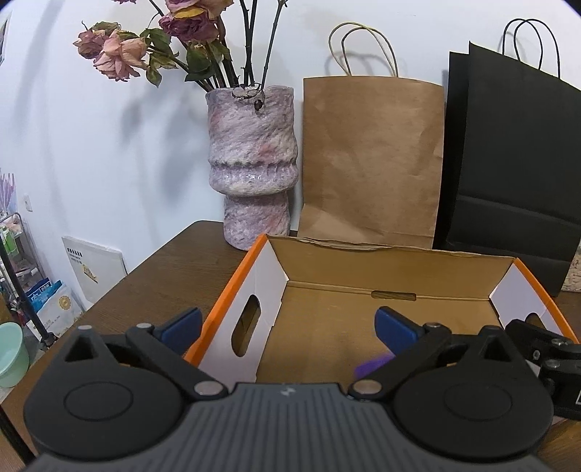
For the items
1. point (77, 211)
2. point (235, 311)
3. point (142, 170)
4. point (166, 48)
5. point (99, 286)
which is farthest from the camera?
point (99, 286)

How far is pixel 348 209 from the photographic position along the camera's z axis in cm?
38.7

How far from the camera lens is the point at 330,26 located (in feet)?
1.058

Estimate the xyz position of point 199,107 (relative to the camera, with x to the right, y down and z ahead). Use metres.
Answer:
(-0.170, -0.255, 0.448)

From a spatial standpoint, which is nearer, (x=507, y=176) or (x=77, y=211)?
(x=507, y=176)

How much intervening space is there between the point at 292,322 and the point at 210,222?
0.309 m

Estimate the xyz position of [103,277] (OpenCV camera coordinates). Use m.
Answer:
(-0.662, 0.124, 0.797)

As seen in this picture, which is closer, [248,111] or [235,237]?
[248,111]

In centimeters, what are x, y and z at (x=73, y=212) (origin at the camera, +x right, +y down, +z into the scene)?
(-75.5, -10.6, 72.0)

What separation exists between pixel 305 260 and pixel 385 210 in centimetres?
13.8

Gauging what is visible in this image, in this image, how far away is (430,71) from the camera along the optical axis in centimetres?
31.3

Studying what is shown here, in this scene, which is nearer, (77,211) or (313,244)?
(313,244)

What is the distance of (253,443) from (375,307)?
0.930 feet

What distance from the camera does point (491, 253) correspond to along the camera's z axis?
0.985 feet

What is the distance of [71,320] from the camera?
37.11 inches

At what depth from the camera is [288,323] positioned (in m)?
0.280

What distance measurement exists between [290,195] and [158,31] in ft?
1.156

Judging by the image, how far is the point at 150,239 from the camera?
64.6 centimetres

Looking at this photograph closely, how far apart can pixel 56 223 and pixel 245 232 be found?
3.181ft

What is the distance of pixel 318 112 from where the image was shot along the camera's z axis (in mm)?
363

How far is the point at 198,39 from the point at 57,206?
3.083ft

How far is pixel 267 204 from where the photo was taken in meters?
0.389

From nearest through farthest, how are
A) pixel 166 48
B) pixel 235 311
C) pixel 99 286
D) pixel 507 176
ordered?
pixel 235 311
pixel 507 176
pixel 166 48
pixel 99 286
